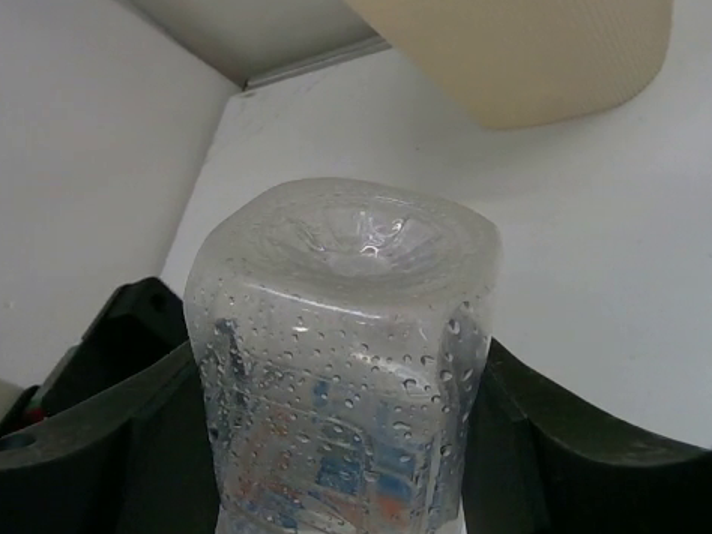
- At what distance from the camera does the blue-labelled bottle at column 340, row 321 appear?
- Relative to the camera, the blue-labelled bottle at column 340, row 321 sits at a depth of 4.3 inches.
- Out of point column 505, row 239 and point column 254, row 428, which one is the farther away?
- Comparing how far point column 505, row 239 and point column 254, row 428 are from the camera, the farther is point column 505, row 239.
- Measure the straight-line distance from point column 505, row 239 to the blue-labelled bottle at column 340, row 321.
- The 3D distance between point column 505, row 239 and the blue-labelled bottle at column 340, row 321 comes to 17.2 inches.
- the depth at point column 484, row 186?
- The distance from the camera to point column 484, row 186 is 22.1 inches.
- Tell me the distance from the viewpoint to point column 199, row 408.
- Point column 199, row 408 appears at a camera distance of 4.4 inches.
